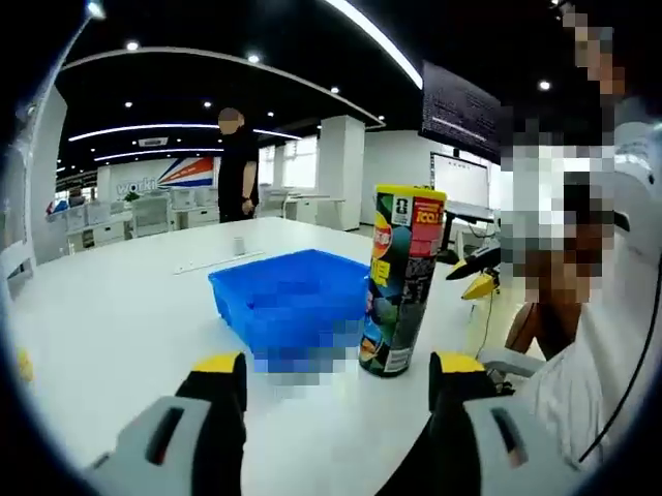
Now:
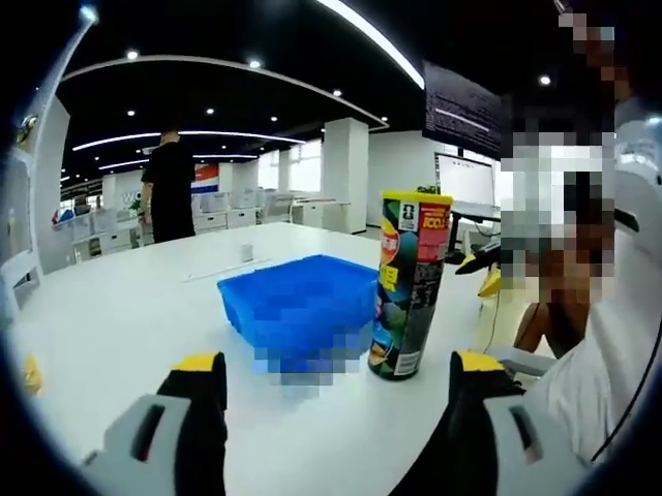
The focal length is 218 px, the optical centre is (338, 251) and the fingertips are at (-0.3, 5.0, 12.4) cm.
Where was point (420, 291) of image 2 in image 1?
[411, 286]
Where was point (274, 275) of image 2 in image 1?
[266, 269]
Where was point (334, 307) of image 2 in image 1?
[325, 302]
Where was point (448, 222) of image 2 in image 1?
[441, 219]
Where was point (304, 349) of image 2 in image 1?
[293, 346]
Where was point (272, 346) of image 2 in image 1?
[263, 341]
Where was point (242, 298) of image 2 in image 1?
[234, 291]
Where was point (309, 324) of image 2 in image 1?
[300, 320]
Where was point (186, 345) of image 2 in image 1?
[178, 339]
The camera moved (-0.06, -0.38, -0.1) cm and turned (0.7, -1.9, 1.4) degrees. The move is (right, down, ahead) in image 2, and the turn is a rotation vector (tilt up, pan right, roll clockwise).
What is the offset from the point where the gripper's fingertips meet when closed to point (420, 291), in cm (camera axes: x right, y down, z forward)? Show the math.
Same point in image 1: (411, 286)
Lens distortion: small
Corrected for the turn = (411, 286) rotated by (-0.7, 1.9, -1.4) degrees = (420, 287)
Parallax in y = 287 - 291 = -4 px, too small to triangulate
Estimated depth: about 19.2 cm
Right of the camera: about 7.7 cm
Down from the camera: about 3.7 cm
Offset = (right, down, depth) - fingertips = (7.7, 3.7, 19.2) - (-0.3, 5.0, 12.4) = (8.0, -1.3, 6.8) cm
Between the fingers? no
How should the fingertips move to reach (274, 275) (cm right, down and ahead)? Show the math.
Same point in image 1: (266, 269)
Lens distortion: small
Corrected for the turn = (266, 269) rotated by (-0.7, 1.9, -1.4) degrees = (274, 273)
Parallax in y = 273 - 275 = -2 px, too small to triangulate
Estimated depth: about 36.9 cm
Right of the camera: about -11.1 cm
Down from the camera: about 4.2 cm
Offset = (right, down, depth) - fingertips = (-11.1, 4.2, 36.9) - (-0.3, 5.0, 12.4) = (-10.8, -0.8, 24.5) cm
Between the fingers? no
